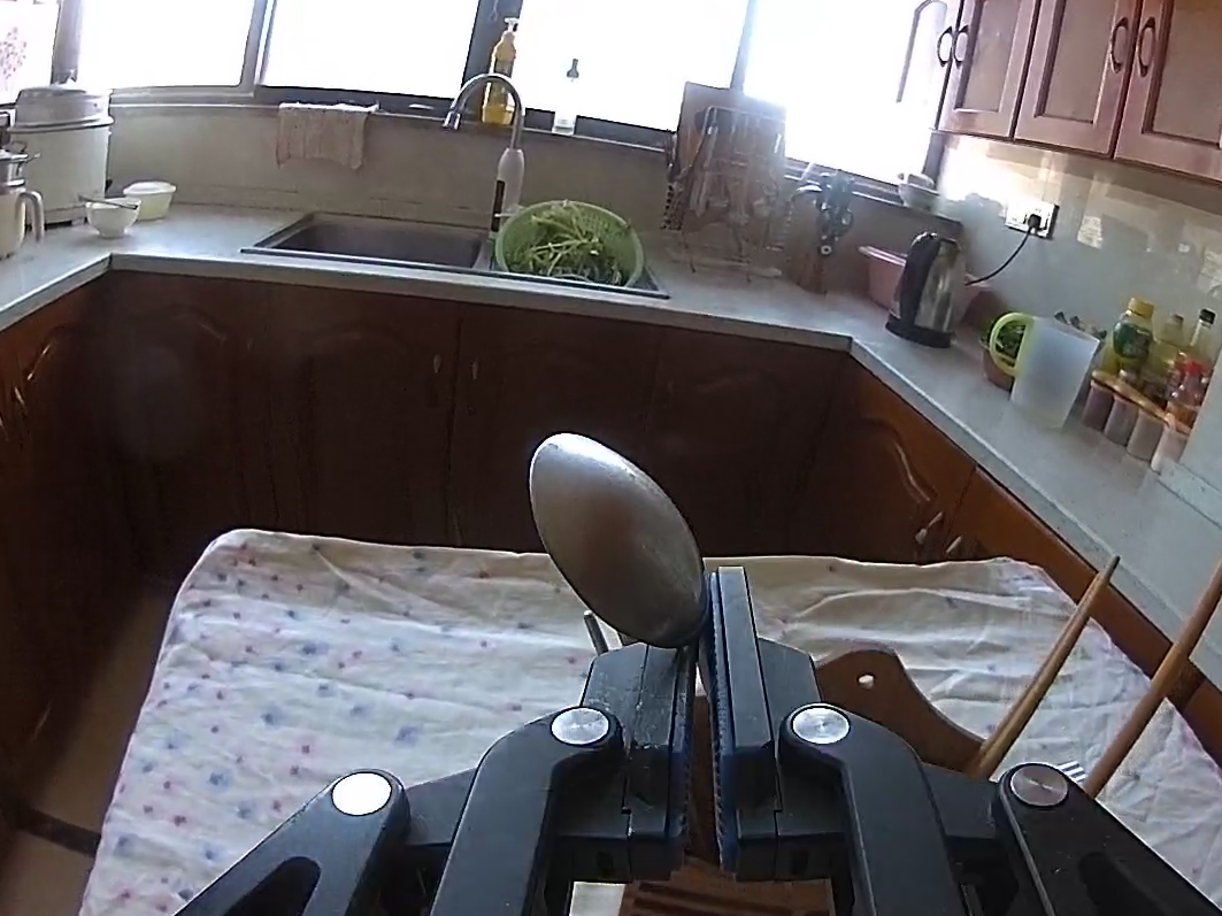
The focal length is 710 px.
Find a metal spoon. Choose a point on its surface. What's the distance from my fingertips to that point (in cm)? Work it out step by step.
Where the fingertips would meet: at (690, 593), depth ~ 13.1 cm
Metal spoon: at (608, 523), depth ~ 9.7 cm
Forward = object depth - fingertip depth = 9.7 - 13.1 = -3.4 cm
Right of the fingertips ~ -1.1 cm
Down from the fingertips ~ -1.9 cm
Total distance = sqrt(forward**2 + right**2 + down**2) = sqrt((-3.4)**2 + (-1.1)**2 + (-1.9)**2) = 4.0 cm
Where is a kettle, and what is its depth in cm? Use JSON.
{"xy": [934, 278], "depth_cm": 137.5}
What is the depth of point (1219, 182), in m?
0.78
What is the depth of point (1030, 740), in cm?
45.7
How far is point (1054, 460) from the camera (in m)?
0.92
